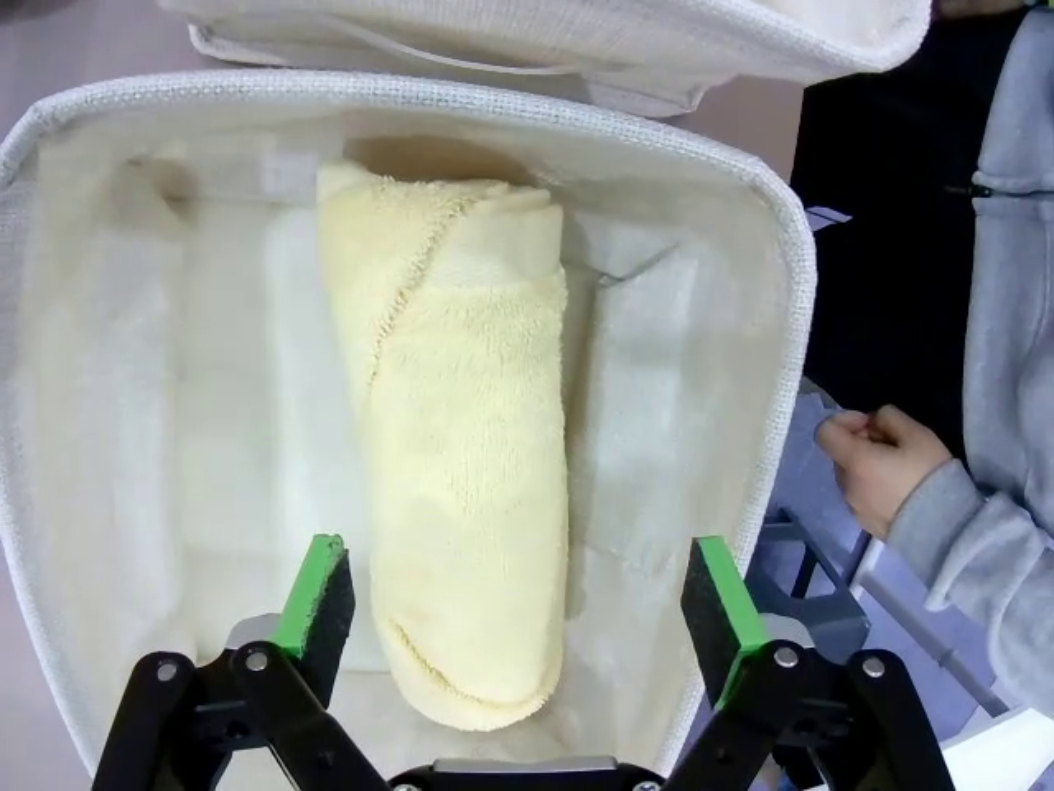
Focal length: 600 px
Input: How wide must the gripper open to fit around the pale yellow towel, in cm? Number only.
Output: 6.7
